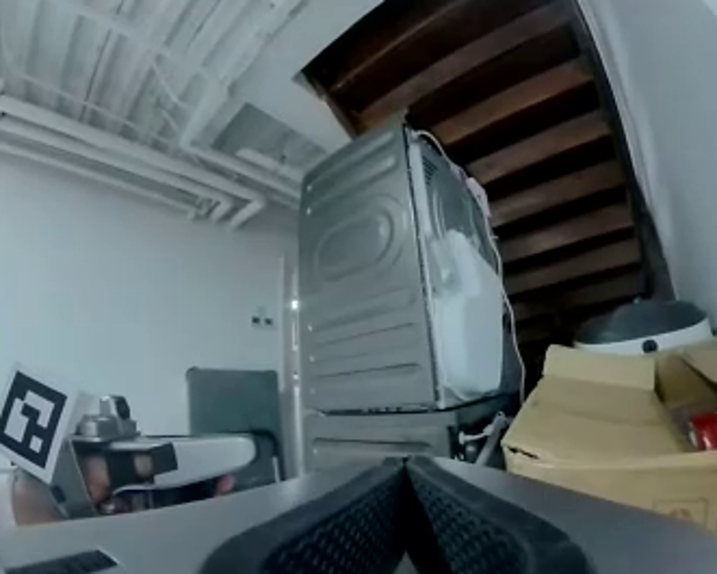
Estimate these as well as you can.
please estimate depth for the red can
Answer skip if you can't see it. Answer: around 0.32 meters
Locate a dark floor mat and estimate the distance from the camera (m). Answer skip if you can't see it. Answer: skip
